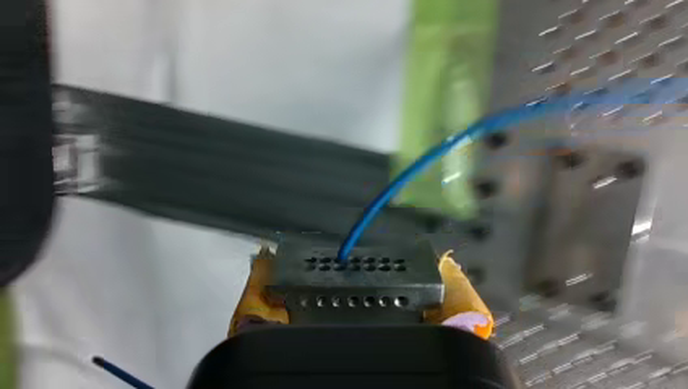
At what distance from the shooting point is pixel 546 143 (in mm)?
285

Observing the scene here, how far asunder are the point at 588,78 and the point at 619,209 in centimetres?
7.5

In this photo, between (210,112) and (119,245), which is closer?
(210,112)

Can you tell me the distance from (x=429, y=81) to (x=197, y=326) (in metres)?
0.271

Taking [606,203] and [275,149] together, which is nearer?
[606,203]

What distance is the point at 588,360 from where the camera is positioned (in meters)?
0.299

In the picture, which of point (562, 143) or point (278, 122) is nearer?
point (562, 143)

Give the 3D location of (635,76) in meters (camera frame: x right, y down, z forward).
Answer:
(0.156, -0.071, 0.264)

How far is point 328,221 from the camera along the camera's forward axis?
0.349 meters

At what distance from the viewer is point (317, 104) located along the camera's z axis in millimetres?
327

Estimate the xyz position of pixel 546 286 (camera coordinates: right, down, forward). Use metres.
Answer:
(0.121, 0.047, 0.296)

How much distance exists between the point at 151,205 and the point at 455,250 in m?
0.248

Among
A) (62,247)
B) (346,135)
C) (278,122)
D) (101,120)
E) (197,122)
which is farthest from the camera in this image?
(62,247)

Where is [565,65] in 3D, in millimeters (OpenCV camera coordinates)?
(122, -80, 274)

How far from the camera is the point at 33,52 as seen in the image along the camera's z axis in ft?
1.284

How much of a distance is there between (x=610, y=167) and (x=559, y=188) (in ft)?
0.094

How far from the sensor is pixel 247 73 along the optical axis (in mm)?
344

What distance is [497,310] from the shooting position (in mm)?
313

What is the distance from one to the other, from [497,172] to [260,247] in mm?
180

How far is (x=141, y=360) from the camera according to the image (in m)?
0.445

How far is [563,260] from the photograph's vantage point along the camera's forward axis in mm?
291

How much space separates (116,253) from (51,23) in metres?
0.197

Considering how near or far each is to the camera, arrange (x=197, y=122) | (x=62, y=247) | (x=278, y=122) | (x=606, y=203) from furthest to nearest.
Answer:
1. (x=62, y=247)
2. (x=197, y=122)
3. (x=278, y=122)
4. (x=606, y=203)
